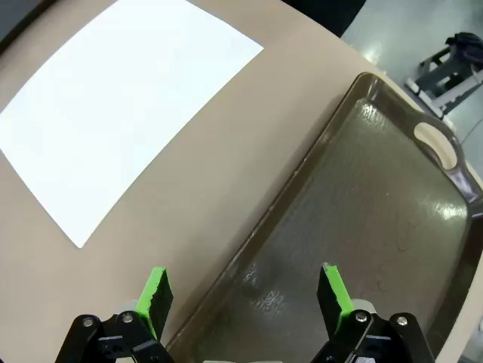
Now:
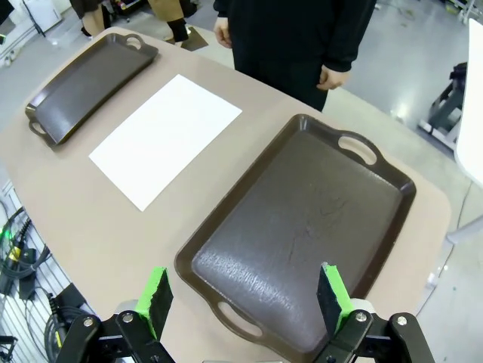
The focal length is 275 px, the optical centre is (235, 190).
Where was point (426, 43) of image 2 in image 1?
[412, 0]
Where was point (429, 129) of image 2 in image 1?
[416, 90]
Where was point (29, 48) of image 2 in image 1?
out of view
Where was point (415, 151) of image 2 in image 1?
hidden
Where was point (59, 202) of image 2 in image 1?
out of view
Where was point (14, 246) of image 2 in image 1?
out of view
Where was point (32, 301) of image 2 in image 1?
out of view
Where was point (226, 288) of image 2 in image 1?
out of view
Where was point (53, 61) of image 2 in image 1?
out of view
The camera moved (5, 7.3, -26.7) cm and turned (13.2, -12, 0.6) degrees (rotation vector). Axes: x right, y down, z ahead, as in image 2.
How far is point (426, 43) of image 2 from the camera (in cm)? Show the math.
Same point in image 1: (412, 0)
Lens distortion: too large to triangulate
Estimated depth ≈ 166.1 cm
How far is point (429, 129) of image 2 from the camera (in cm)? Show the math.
Same point in image 1: (416, 90)
Lens distortion: too large to triangulate
Estimated depth ≈ 132.4 cm
